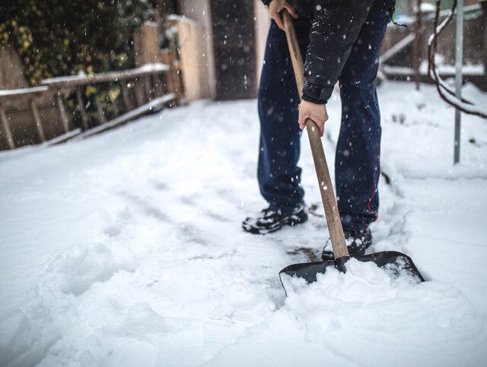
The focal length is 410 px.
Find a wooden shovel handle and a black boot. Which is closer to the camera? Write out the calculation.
Wooden shovel handle: at (316, 149), depth ≈ 141.2 cm
Black boot: at (274, 220), depth ≈ 181.9 cm
Depths: 141.2 < 181.9
Closer to the camera: wooden shovel handle
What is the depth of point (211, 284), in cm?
141.9
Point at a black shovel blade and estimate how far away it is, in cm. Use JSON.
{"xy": [378, 258], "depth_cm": 133.3}
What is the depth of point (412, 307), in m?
1.144
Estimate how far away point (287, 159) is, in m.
1.797
